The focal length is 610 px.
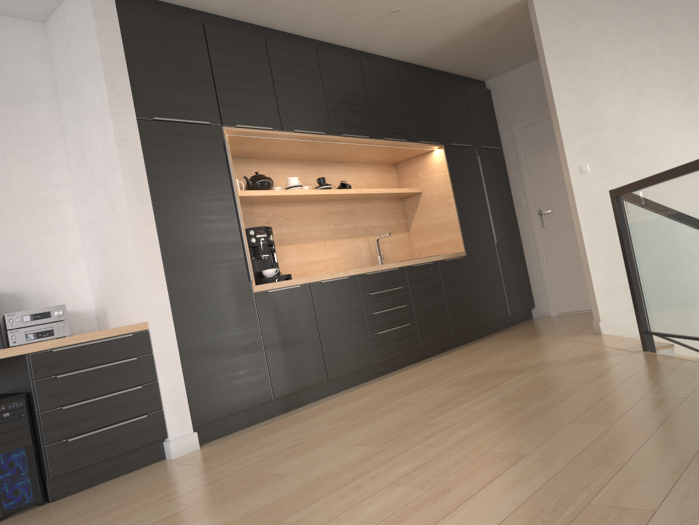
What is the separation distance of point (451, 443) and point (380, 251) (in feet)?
11.1

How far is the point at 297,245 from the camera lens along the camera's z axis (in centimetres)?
503

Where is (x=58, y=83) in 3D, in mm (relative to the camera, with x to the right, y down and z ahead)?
(-1793, -1099, 3729)

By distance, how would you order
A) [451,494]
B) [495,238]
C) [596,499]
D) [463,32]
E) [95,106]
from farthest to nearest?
[495,238] → [463,32] → [95,106] → [451,494] → [596,499]

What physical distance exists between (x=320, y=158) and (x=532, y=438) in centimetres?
345

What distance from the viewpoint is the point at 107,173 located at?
343 cm

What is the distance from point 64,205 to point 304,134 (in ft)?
5.61

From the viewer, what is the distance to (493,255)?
20.3 feet

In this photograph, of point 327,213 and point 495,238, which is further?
point 495,238

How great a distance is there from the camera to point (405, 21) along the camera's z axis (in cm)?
480

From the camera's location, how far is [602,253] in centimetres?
467

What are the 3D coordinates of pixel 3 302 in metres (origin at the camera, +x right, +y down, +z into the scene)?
(-1.91, 0.22, 3.34)

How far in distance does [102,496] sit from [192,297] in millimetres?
1170

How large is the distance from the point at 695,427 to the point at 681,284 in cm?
128

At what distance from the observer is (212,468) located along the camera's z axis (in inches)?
114

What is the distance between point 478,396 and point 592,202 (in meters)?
2.15

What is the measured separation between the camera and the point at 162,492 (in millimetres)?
2648

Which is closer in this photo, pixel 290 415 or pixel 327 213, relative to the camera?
pixel 290 415

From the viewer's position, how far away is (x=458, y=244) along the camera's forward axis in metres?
5.83

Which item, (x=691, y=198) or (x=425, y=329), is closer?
(x=691, y=198)

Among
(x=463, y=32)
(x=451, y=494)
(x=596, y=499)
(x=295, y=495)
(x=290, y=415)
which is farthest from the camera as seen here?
(x=463, y=32)

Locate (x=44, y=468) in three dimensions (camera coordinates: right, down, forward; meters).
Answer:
(-1.43, 0.96, 2.83)

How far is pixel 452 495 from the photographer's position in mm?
1959
